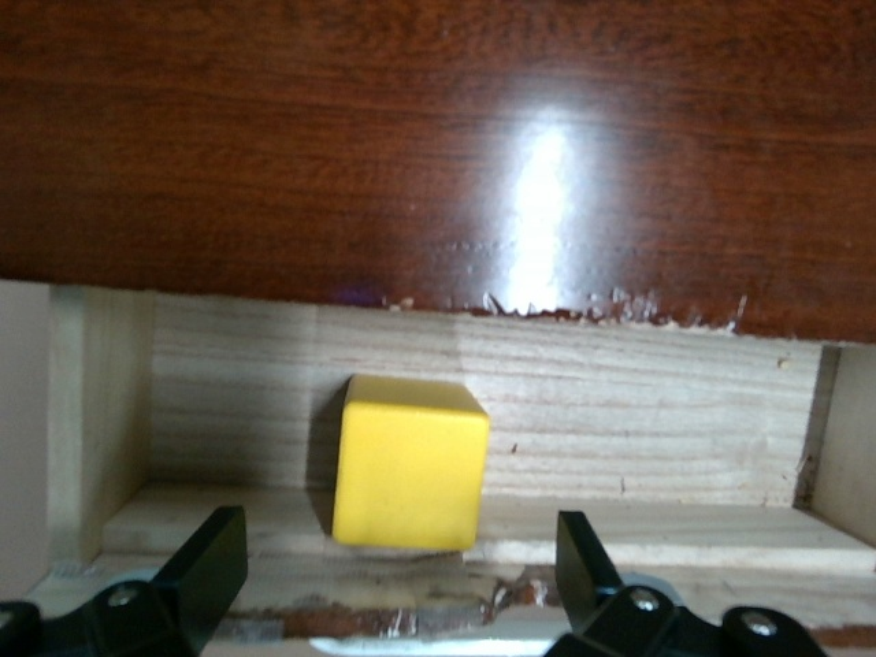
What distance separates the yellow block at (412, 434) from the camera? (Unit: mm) 176 millimeters
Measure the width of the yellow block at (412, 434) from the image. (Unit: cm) 4.8 centimeters
